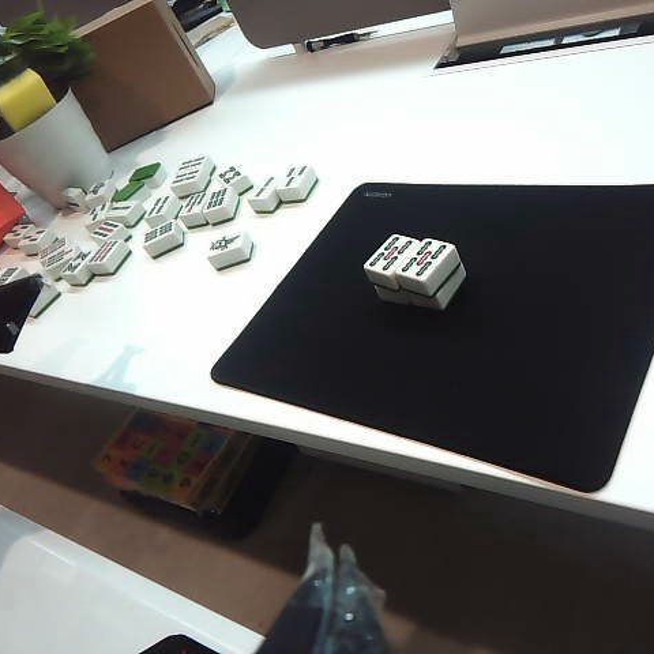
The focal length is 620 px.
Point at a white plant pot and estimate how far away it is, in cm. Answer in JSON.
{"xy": [55, 156], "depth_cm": 92.2}
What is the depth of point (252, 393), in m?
0.536
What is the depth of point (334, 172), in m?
0.753
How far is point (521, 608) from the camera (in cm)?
109.4
